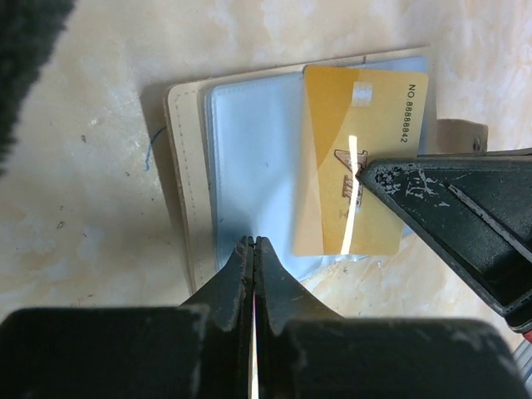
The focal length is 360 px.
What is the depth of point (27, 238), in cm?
11.2
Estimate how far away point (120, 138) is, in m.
0.120
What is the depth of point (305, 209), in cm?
16.7
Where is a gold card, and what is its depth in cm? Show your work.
Position in the image: (364, 103)
Opposite edges: (355, 254), (366, 70)
Size in the image = sqrt((366 - 355)**2 + (254 - 70)**2) = 184 px
Physical size ~ 8.5 cm
Distance from the camera = focal length * physical size / size in the image = 360 * 8.5 / 184 = 16.6 cm
